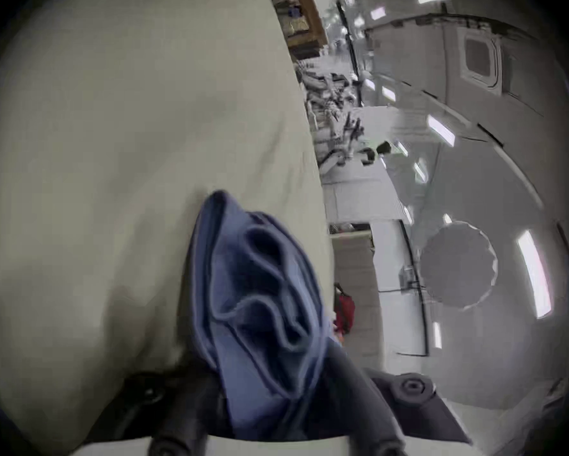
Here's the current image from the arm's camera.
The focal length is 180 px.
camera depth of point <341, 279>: 128.7 cm
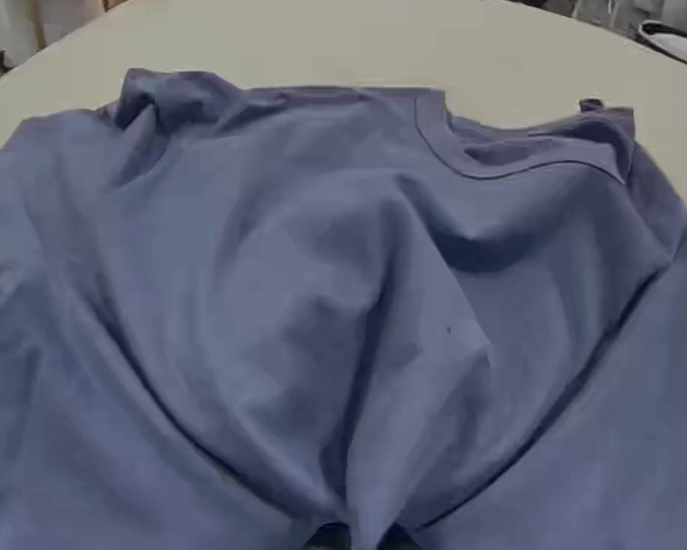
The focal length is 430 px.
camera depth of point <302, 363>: 15.3 cm
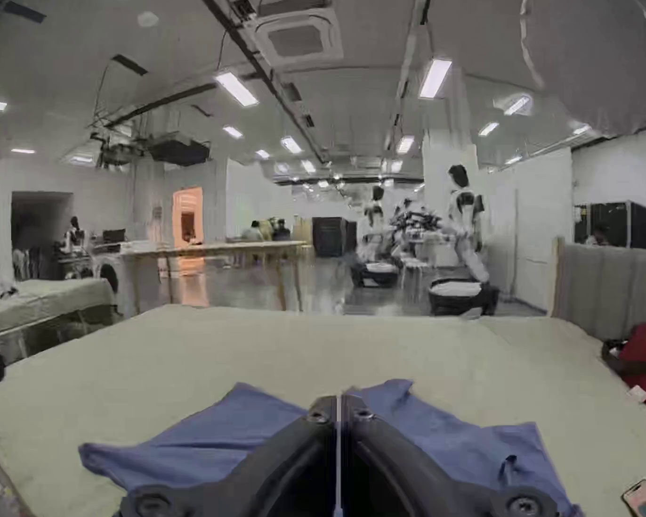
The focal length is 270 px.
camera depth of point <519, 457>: 26.0 cm
